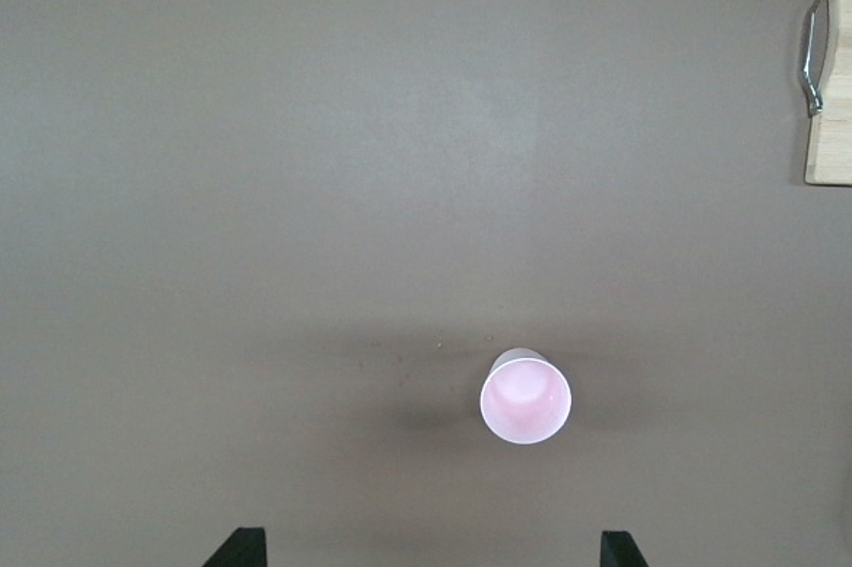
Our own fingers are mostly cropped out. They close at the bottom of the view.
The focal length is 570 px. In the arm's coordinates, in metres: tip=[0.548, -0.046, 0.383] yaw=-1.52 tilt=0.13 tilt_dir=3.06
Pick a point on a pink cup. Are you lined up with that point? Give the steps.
Pink cup: at (523, 392)
Going straight down, the gripper lands at: (468, 304)
Offset right in the image ≈ 0.053 m
Offset up in the image ≈ -0.086 m
Image right, in the arm's axes = (cos(yaw), sin(yaw)) = (cos(-1.52), sin(-1.52)) = (0.051, -0.999)
Image up, in the arm's axes = (-sin(yaw), cos(yaw)) = (0.999, 0.051)
Move = offset right * image right + offset up * image up = 0.053 * (0.051, -0.999) + (-0.086) * (0.999, 0.051) = (-0.083, -0.057) m
Target = tip + move = (0.548, -0.046) + (-0.083, -0.057) = (0.465, -0.103) m
Distance to move = sqrt((-0.083)^2 + (-0.057)^2) = 0.101 m
Lined up (within 0.02 m)? 0.101 >= 0.02, so no
